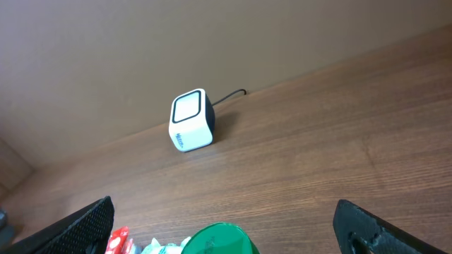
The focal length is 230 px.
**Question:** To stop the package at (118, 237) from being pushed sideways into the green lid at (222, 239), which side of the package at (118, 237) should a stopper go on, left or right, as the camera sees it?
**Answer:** Right

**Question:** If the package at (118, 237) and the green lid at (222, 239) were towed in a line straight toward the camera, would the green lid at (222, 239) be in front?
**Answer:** Yes

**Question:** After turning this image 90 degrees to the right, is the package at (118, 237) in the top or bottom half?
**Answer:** Top

